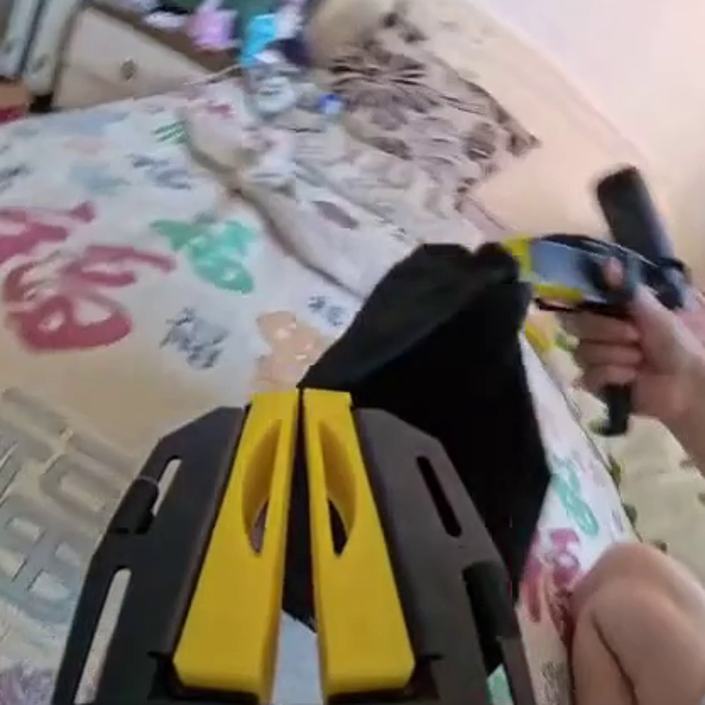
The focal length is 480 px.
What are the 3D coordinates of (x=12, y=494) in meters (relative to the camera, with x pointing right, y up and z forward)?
(-0.205, -0.085, 0.232)

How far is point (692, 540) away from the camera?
71.6 cm

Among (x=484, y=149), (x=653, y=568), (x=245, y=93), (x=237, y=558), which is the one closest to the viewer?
(x=237, y=558)

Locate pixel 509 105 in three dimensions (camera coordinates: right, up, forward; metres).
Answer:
(0.531, 0.813, 1.420)

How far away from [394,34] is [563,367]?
1002mm

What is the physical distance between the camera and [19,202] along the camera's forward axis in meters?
0.405

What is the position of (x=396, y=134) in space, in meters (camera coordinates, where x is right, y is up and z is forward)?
(0.127, 0.587, 1.212)

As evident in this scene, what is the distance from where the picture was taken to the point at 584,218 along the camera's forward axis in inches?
61.08

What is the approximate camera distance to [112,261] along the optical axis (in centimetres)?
42.8

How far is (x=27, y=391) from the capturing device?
0.284m

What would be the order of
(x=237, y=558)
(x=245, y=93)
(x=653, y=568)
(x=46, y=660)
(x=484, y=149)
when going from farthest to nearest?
(x=484, y=149) → (x=245, y=93) → (x=653, y=568) → (x=46, y=660) → (x=237, y=558)

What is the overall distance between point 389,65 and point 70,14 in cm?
95.1

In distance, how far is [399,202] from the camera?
1.032m

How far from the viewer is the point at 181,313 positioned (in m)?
0.439

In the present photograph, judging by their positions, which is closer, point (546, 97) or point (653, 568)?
point (653, 568)

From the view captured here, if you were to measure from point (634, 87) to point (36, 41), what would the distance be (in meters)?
1.974

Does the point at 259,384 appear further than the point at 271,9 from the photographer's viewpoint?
No

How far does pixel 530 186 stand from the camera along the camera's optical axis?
1.518 m

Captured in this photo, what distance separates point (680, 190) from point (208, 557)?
2.006 meters

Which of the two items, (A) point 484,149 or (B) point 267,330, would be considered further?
(A) point 484,149

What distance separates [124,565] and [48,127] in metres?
0.696

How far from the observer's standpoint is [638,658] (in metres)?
0.369

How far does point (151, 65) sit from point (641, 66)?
1570 mm
